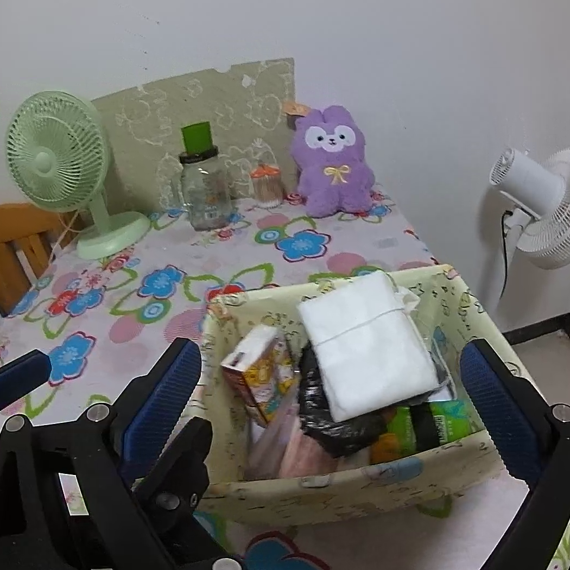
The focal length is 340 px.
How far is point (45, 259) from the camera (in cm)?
65.1
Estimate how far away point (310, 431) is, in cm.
19.4
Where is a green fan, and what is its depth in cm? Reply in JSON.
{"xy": [60, 170], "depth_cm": 39.2}
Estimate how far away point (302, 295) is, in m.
0.251
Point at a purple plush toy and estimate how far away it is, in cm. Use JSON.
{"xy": [332, 170], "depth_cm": 56.5}
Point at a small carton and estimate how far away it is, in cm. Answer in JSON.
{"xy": [261, 372], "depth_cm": 21.5}
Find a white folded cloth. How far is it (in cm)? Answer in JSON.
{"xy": [370, 343], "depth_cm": 20.5}
